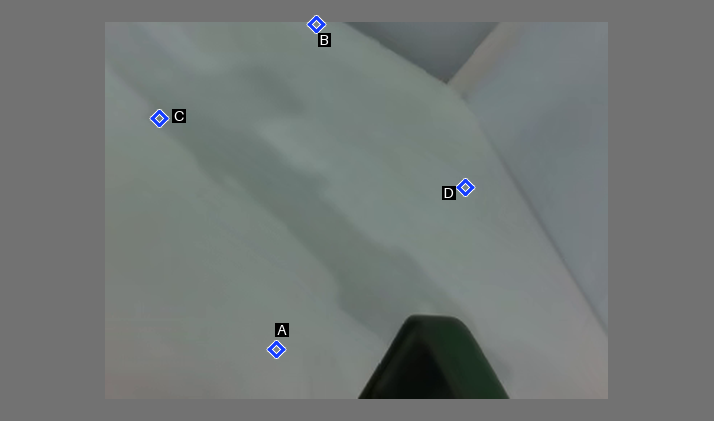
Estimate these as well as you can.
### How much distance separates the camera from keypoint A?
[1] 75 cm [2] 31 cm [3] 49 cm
2

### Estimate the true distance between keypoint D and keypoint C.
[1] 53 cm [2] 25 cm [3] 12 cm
2

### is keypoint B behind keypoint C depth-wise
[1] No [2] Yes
2

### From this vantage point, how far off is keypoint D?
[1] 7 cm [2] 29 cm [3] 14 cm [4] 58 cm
4

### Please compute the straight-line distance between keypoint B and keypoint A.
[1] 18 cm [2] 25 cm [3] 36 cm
3

